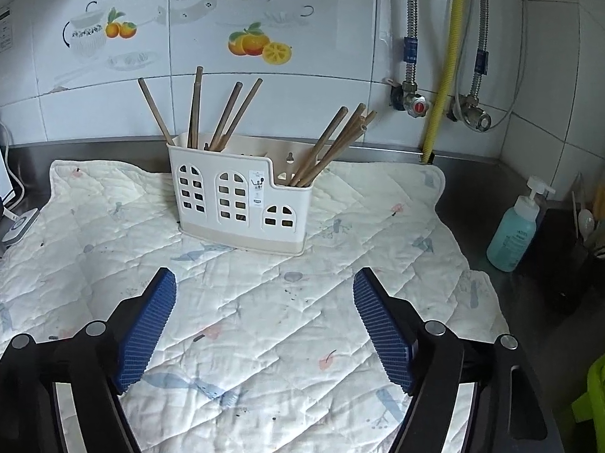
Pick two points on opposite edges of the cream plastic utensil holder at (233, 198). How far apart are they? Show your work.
True size ≈ 15.5 cm
Opposite edges: (232, 246), (243, 136)
Apparent size = √((243 - 232)² + (246 - 136)²) = 111 px
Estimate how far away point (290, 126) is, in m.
0.468
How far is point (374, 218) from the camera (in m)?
0.463
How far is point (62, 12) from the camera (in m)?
0.359
